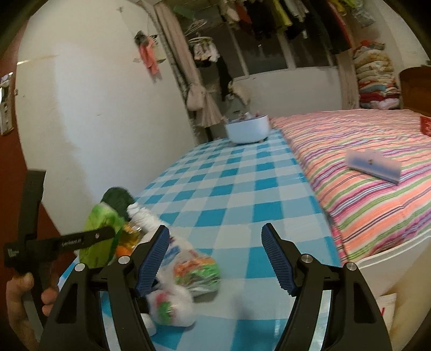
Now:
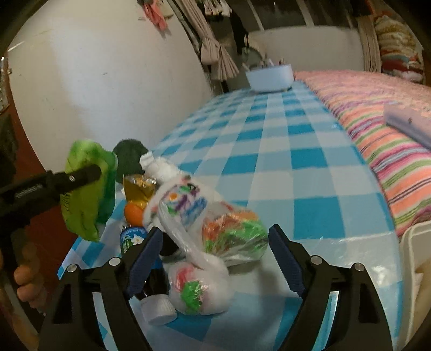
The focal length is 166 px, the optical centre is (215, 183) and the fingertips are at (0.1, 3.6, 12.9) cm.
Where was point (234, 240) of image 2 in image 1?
[196, 277]
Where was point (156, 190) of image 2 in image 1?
[141, 236]
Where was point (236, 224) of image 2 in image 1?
[197, 266]
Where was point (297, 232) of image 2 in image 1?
[248, 273]
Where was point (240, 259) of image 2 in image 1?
[201, 290]
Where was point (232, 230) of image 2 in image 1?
[194, 270]
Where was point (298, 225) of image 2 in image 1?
[250, 268]
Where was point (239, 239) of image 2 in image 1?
[200, 277]
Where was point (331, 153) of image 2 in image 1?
[289, 206]
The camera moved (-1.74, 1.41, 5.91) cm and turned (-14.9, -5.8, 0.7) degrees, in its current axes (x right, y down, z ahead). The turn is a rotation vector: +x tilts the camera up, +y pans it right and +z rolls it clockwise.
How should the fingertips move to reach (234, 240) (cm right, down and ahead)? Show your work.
In image 1: (196, 277)
Lens distortion: too large to triangulate
Estimated depth: about 11.8 cm
Right of the camera: about 1.4 cm
Down from the camera: about 4.2 cm
From the fingertips = (right, down, depth) - fingertips = (1.4, 4.2, 11.8) - (0.1, 3.6, 12.9) = (1.3, 0.6, -1.1) cm
Between the fingers? yes
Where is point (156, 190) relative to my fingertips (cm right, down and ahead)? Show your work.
In image 1: (141, 236)
Lens distortion: too large to triangulate
Estimated depth: about 27.5 cm
Right of the camera: about -10.3 cm
Down from the camera: about 1.1 cm
From the fingertips = (right, down, depth) - fingertips = (-10.3, 1.1, 27.5) - (0.1, 3.6, 12.9) = (-10.4, -2.5, 14.6) cm
Between the fingers? no
